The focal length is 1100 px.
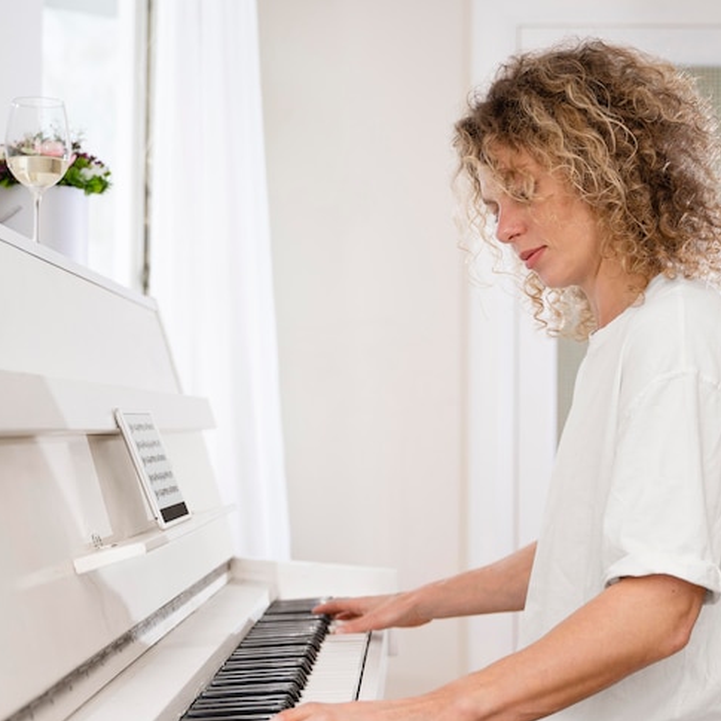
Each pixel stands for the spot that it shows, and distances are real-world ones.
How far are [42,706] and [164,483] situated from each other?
17.1 inches

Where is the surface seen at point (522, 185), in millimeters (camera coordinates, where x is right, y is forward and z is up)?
(205, 1390, 221)

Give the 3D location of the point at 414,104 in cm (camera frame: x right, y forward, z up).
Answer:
(16, 328, 76)

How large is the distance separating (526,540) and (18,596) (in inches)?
95.5

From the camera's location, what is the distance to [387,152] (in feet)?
10.7

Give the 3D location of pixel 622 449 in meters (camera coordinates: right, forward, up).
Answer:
(0.27, 1.14, -0.09)

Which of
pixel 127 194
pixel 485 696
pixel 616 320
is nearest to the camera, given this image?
pixel 485 696

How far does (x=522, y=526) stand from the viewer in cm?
323

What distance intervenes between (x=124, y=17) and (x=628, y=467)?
2559 millimetres

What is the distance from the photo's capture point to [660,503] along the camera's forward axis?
3.59ft

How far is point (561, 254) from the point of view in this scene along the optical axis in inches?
54.0

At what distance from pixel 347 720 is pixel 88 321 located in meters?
0.73

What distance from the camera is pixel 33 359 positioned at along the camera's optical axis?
124cm

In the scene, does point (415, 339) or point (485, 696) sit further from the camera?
point (415, 339)

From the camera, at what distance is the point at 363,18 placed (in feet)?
10.8

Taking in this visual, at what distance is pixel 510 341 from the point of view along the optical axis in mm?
3258

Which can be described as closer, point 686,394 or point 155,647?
point 686,394

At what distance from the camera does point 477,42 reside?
327 cm

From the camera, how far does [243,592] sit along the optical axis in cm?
179

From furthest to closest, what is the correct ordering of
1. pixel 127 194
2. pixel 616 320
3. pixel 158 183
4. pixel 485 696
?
1. pixel 127 194
2. pixel 158 183
3. pixel 616 320
4. pixel 485 696

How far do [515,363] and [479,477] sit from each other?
36 cm

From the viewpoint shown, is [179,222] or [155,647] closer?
[155,647]

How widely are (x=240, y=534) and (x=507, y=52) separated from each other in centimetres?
164
